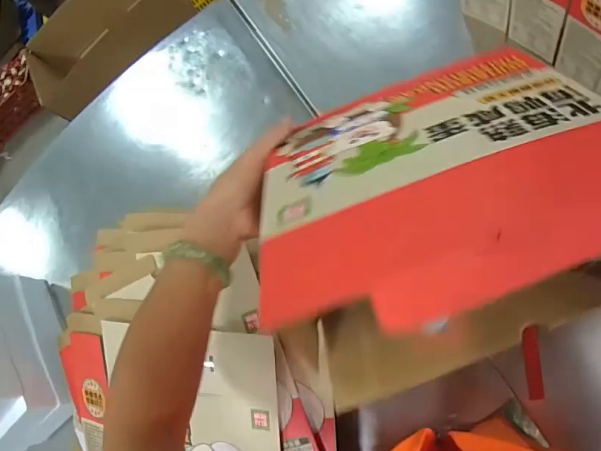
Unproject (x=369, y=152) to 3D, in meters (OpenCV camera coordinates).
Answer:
(0.053, -0.059, 0.359)

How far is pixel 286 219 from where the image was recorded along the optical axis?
0.322 metres

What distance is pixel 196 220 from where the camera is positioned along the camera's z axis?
43.4 cm

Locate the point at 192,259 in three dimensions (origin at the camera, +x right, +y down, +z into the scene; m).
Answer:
(-0.098, 0.028, 0.401)

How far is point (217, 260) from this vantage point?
0.407m

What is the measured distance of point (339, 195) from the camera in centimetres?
31.3

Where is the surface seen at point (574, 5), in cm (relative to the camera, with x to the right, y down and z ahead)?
(34.0, -31.1, 47.6)

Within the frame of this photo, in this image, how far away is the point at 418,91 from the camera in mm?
421

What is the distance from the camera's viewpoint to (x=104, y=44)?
122.9 centimetres

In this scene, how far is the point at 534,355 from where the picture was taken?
1.689 ft

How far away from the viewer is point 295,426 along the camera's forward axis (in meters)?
0.497

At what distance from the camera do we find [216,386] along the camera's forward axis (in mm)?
523

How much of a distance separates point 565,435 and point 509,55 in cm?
48.6
